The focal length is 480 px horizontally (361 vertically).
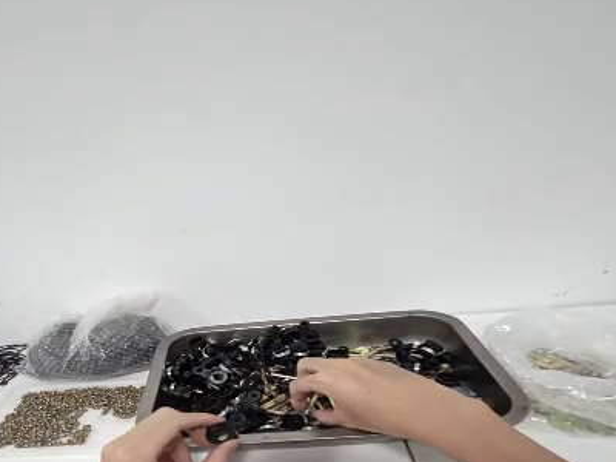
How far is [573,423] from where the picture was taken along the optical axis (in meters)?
0.39

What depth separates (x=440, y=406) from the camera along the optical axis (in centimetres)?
29.9

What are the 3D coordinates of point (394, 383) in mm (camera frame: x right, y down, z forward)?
(62, 139, 320)

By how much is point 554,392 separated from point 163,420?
300 millimetres

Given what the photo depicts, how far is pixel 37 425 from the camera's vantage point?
381 mm

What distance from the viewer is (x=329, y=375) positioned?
331 mm

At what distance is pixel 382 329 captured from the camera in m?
0.55

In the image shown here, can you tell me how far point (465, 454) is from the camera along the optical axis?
0.28 metres

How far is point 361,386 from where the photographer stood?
0.32 m

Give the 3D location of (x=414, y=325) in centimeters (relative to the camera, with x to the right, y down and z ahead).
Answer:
(11.3, 13.2, 51.4)

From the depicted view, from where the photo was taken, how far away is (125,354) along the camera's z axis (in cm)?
45.0

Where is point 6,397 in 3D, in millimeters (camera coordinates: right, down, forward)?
(-320, 225, 428)

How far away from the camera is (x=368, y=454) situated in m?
0.35
